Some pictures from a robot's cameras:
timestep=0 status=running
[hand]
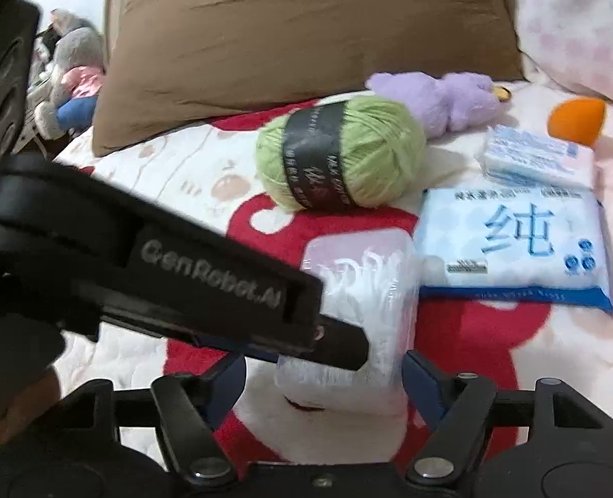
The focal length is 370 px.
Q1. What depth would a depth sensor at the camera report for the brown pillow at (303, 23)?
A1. The brown pillow at (303, 23) sits about 13.4 inches away.

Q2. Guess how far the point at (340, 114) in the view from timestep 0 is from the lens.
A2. Around 9.0 inches.

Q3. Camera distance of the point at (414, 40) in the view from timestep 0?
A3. Looks like 12.0 inches.

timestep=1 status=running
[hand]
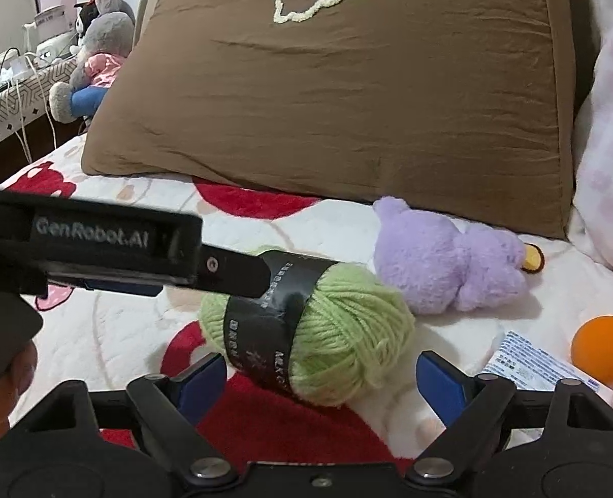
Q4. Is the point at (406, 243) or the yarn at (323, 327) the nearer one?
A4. The closer one is the yarn at (323, 327).

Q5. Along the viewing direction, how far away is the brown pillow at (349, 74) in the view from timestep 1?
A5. Depth: 10.8 inches.

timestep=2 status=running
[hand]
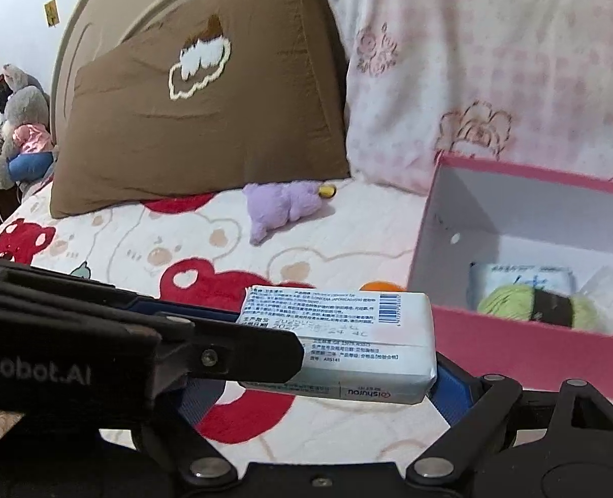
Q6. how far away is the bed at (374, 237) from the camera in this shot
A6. It's roughly 18.2 inches from the lens.

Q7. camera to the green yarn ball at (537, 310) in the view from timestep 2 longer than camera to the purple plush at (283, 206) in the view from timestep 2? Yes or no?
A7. no

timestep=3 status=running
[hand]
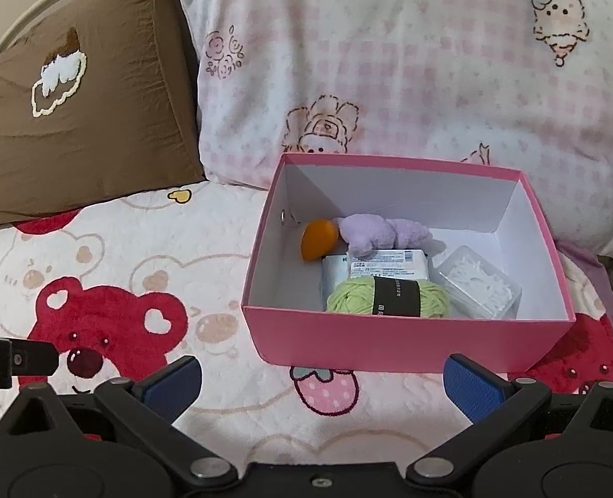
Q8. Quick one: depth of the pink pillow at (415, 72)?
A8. I'd say 15.7 inches.

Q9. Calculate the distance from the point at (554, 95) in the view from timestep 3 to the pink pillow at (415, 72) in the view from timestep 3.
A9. Around 6.8 inches, point to point.

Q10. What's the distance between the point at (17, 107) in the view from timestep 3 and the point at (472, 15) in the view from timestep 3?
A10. approx 27.0 inches

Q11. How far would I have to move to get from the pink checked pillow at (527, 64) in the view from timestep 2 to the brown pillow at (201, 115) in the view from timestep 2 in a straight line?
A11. That's roughly 17.8 inches.

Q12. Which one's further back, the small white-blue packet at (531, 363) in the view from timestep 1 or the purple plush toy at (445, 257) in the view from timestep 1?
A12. The purple plush toy is more distant.

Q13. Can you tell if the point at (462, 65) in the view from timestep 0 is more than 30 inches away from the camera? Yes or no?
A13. no

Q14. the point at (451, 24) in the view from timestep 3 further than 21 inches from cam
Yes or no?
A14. no

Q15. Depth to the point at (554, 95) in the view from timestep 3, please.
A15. Maybe 13.9 inches.

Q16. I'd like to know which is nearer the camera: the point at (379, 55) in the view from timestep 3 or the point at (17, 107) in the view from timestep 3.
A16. The point at (379, 55) in the view from timestep 3 is closer to the camera.

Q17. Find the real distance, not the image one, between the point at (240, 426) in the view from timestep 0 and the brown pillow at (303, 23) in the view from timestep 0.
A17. They're about 14.4 inches apart.

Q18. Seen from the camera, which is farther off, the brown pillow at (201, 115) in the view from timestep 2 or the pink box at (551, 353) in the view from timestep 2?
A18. The brown pillow is farther.

